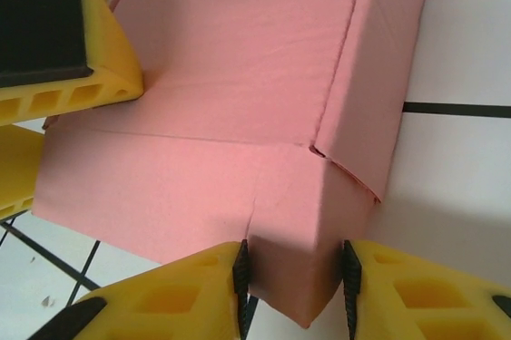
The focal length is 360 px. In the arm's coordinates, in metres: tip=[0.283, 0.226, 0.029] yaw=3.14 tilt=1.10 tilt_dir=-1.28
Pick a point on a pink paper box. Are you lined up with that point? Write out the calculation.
Pink paper box: at (270, 25)
Going straight down, the gripper lands at: (298, 261)
Offset right in the picture ≈ 0.004 m
Offset up in the picture ≈ 0.066 m
Picture right, in the arm's axes = (cos(yaw), sin(yaw)) = (cos(3.14), sin(3.14)) = (-1.000, 0.002)
Picture up, in the arm's axes = (-sin(yaw), cos(yaw)) = (-0.002, -1.000)
Move = offset right * picture right + offset up * picture up = 0.004 * (-1.000, 0.002) + 0.066 * (-0.002, -1.000) = (-0.004, -0.066) m
Target = tip + move = (0.283, 0.226) + (-0.004, -0.066) = (0.279, 0.160) m
Length of the move = sqrt((-0.004)^2 + (-0.066)^2) = 0.066 m
Lined up (within 0.02 m)? 0.066 >= 0.02, so no
